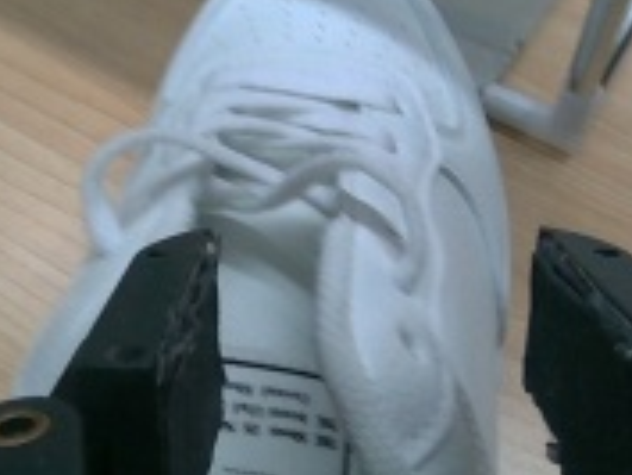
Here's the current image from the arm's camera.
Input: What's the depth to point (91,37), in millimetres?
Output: 293 millimetres
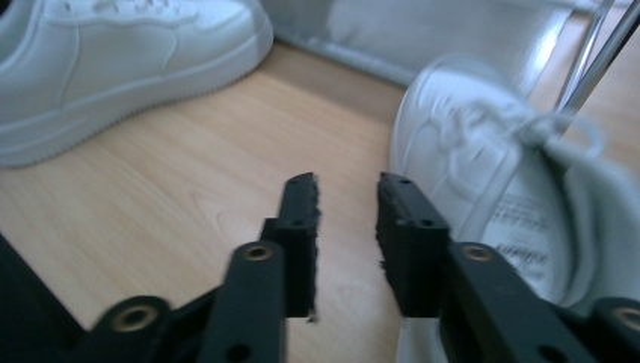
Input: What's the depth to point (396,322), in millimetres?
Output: 186 millimetres
